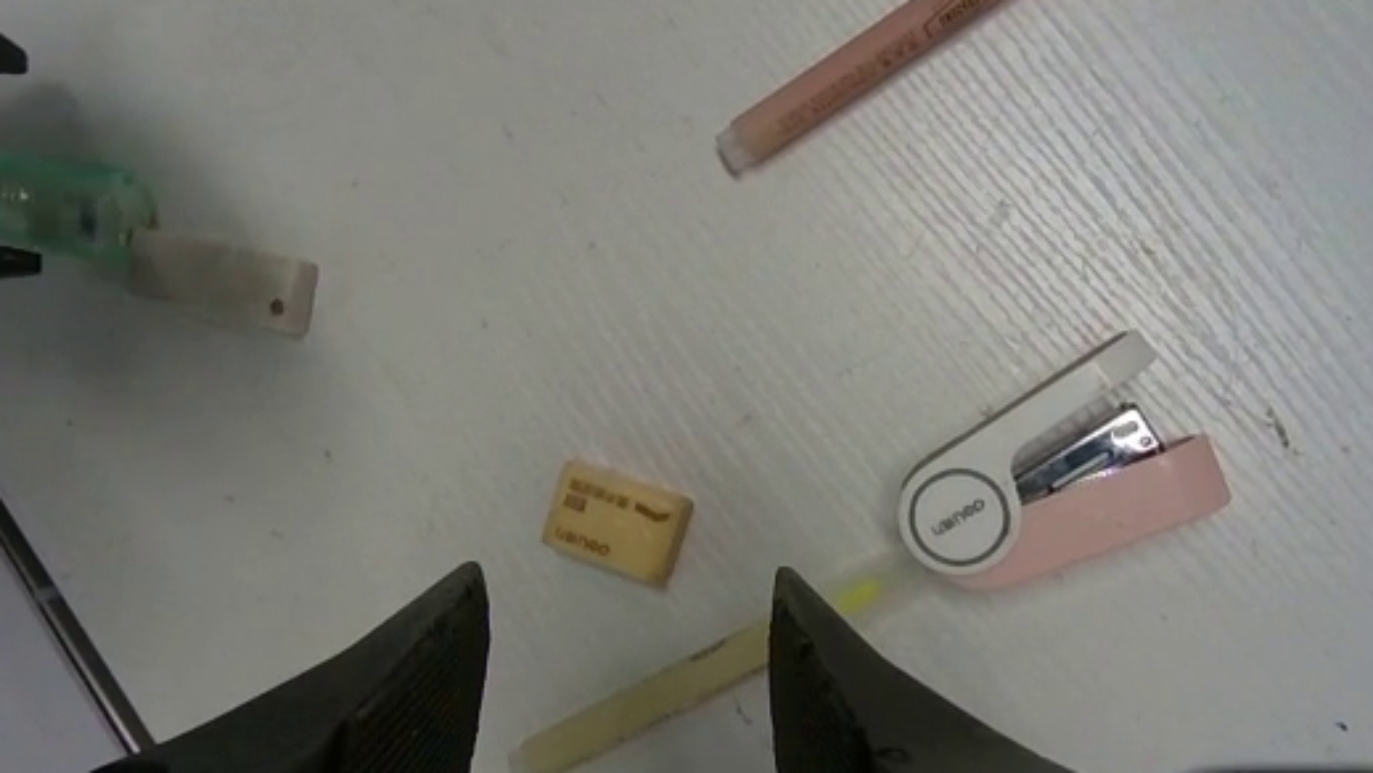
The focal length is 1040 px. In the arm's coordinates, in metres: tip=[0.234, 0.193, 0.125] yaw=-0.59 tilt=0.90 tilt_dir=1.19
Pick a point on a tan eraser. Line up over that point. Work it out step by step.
Tan eraser: at (620, 522)
Going straight down, the gripper lands at: (760, 536)
Error right in the image ≈ -0.032 m
Error up in the image ≈ 0.004 m
Image right, in the arm's axes = (cos(yaw), sin(yaw)) = (cos(-0.59), sin(-0.59)) = (0.831, -0.556)
Image up, in the arm's axes = (-sin(yaw), cos(yaw)) = (0.556, 0.831)
Move = error right × image right + error up × image up = -0.032 × (0.831, -0.556) + 0.004 × (0.556, 0.831) = (-0.024, 0.021) m
Goal = tip + move = (0.234, 0.193) + (-0.024, 0.021) = (0.210, 0.214) m
Length of the move = √((-0.024)² + 0.021²) = 0.032 m
Lined up to begin with (within 0.02 m)? 0.032 ≥ 0.02, so no
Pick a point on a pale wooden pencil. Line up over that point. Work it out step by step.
Pale wooden pencil: at (670, 700)
Going straight down, the gripper lands at: (760, 536)
Error right in the image ≈ -0.022 m
Error up in the image ≈ -0.041 m
Image right, in the arm's axes = (cos(yaw), sin(yaw)) = (cos(-0.59), sin(-0.59)) = (0.831, -0.556)
Image up, in the arm's axes = (-sin(yaw), cos(yaw)) = (0.556, 0.831)
Move = error right × image right + error up × image up = -0.022 × (0.831, -0.556) + (-0.041) × (0.556, 0.831) = (-0.041, -0.022) m
Goal = tip + move = (0.234, 0.193) + (-0.041, -0.022) = (0.193, 0.171) m
Length of the move = √((-0.041)² + (-0.022)²) = 0.047 m
Lined up to begin with (within 0.02 m)? 0.047 ≥ 0.02, so no
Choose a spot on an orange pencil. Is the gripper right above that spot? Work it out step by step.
Orange pencil: at (961, 3)
Going straight down, the gripper lands at: (760, 536)
Error right in the image ≈ 0.047 m
Error up in the image ≈ 0.123 m
Image right, in the arm's axes = (cos(yaw), sin(yaw)) = (cos(-0.59), sin(-0.59)) = (0.831, -0.556)
Image up, in the arm's axes = (-sin(yaw), cos(yaw)) = (0.556, 0.831)
Move = error right × image right + error up × image up = 0.047 × (0.831, -0.556) + 0.123 × (0.556, 0.831) = (0.107, 0.076) m
Goal = tip + move = (0.234, 0.193) + (0.107, 0.076) = (0.341, 0.269) m
Length of the move = √(0.107² + 0.076²) = 0.131 m
Lined up (within 0.02 m)? 0.131 ≥ 0.02, so no
